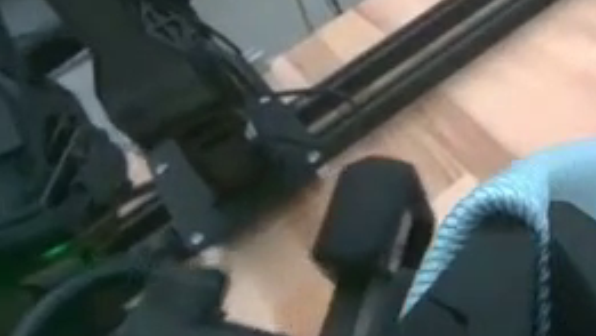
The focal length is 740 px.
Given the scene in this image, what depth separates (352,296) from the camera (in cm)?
24.9

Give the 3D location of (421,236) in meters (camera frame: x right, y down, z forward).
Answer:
(0.045, 0.025, 0.272)

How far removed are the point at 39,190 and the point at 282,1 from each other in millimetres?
2390

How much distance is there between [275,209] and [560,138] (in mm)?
231

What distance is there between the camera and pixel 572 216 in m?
0.09

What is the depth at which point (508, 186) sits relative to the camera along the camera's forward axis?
0.10 m

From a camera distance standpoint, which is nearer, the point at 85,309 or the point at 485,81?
the point at 85,309

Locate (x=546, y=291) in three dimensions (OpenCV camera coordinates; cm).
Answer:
(3.0, 1.5, 8.7)

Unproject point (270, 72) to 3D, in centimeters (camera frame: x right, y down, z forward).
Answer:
(-2.4, -9.4, 74.4)

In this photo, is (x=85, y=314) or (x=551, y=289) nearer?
(x=551, y=289)

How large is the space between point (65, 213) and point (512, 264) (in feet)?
0.69

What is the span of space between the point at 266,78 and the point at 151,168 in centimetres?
14.0

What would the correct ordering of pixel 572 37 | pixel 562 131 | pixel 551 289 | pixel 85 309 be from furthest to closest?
pixel 572 37 → pixel 562 131 → pixel 85 309 → pixel 551 289

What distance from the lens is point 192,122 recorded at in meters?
0.57

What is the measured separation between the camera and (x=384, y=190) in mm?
247

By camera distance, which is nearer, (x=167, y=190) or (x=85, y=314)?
(x=85, y=314)

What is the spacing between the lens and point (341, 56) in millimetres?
713

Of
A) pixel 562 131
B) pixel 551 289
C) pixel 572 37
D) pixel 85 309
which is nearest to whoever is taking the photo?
pixel 551 289

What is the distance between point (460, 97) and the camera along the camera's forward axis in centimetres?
60.5

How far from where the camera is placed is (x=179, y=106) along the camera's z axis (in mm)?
537

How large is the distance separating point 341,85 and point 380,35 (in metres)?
0.09

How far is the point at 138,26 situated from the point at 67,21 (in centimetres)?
4.0

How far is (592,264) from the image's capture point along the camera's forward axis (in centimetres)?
7.9
